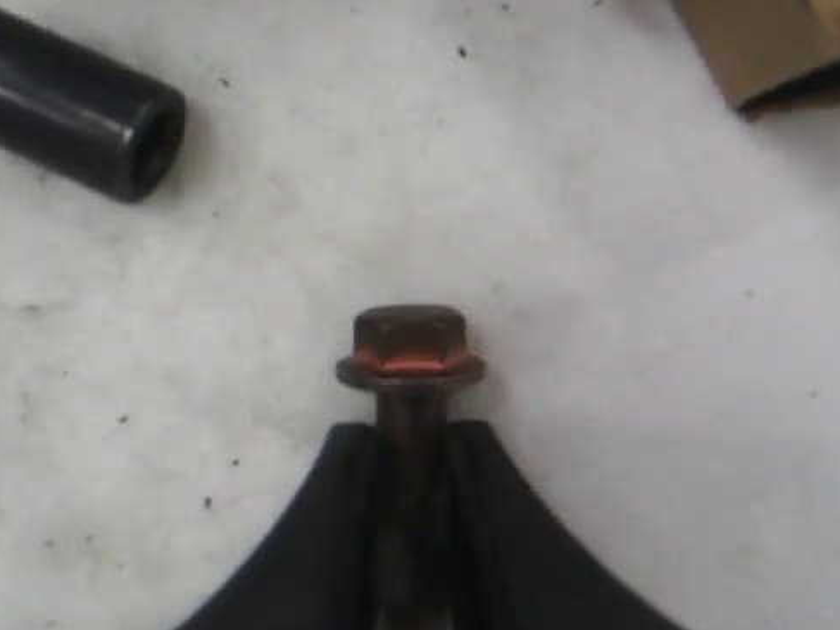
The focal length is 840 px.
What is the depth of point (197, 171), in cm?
12.7
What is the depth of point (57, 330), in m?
0.128
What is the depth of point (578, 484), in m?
0.124
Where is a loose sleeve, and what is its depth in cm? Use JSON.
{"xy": [40, 97], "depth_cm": 11.2}
